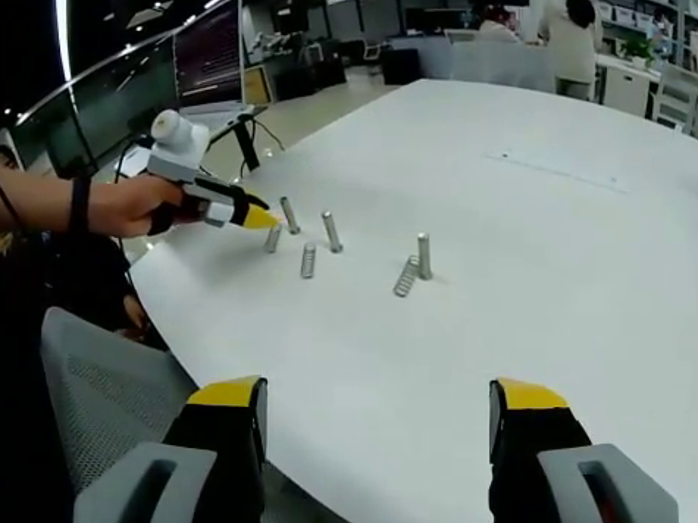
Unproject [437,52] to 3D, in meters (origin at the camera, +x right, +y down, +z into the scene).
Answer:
(1.261, -3.105, 3.720)

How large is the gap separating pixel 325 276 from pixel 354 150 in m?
0.36

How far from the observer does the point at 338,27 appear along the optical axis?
4323 millimetres

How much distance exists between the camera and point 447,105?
2.550 ft

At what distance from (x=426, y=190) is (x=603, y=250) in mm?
280

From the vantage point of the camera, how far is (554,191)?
1.312 ft

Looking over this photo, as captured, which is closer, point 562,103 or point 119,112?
point 562,103

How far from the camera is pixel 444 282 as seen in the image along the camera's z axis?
327 millimetres

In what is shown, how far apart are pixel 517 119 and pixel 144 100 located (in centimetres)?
586.8

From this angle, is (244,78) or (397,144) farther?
(397,144)

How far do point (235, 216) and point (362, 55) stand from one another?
17.988 feet

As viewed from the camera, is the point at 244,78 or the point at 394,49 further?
the point at 394,49

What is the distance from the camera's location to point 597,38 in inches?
50.37

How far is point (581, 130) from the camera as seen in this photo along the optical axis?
1.814 ft

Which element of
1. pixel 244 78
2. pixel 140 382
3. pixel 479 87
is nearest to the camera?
pixel 140 382

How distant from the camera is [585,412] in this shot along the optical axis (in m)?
0.18

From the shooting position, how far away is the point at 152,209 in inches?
11.91

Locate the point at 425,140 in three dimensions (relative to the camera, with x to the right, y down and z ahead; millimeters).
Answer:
(159, -256, 607)

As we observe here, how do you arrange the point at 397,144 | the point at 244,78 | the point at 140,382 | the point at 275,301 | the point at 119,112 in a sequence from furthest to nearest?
the point at 119,112, the point at 397,144, the point at 244,78, the point at 275,301, the point at 140,382

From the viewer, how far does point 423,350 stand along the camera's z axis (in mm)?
275

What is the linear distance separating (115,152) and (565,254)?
6085 millimetres

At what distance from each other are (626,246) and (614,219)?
0.06 metres

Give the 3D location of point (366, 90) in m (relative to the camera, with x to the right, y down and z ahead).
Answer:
(0.225, -2.493, 4.048)
